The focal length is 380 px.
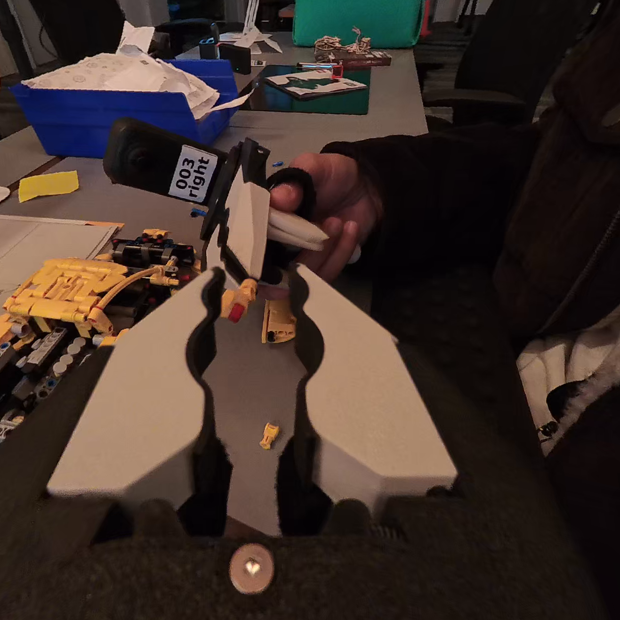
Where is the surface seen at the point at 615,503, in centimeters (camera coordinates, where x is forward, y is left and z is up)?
(20.8, -14.6, -9.4)

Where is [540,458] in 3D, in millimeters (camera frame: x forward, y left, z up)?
(233, -126, -83)

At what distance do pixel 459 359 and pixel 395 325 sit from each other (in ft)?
0.166

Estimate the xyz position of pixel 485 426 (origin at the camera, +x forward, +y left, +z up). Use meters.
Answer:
(0.079, -0.033, -0.023)

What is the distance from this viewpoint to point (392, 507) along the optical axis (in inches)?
2.55

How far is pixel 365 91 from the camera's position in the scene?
87.3 cm

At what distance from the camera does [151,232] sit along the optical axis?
1.206ft

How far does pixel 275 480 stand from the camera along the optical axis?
0.229 m

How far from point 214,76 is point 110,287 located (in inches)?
22.25

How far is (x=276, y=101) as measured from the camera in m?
0.804

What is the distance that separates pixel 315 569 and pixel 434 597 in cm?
1.5

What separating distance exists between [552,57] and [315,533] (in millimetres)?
1226

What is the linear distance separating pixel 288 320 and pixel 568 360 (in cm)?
21.0

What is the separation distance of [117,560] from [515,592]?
53 millimetres

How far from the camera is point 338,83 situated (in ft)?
2.982

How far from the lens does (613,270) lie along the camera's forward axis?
253 millimetres

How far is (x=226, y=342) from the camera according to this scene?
306 mm

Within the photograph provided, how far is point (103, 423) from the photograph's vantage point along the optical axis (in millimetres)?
69
